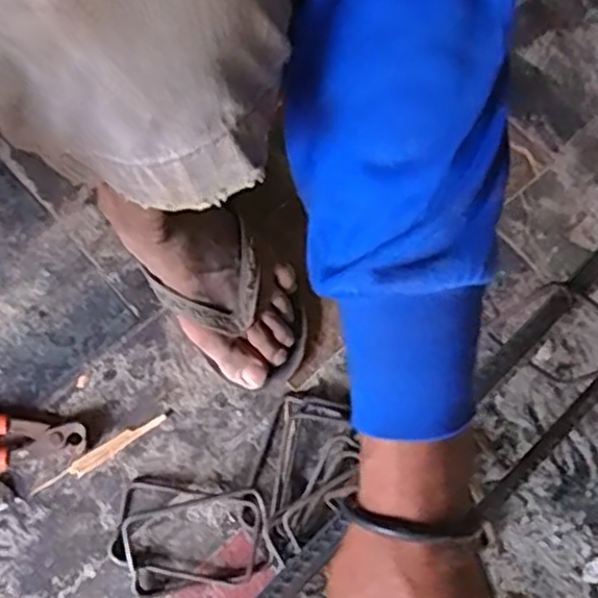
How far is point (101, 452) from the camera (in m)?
0.628
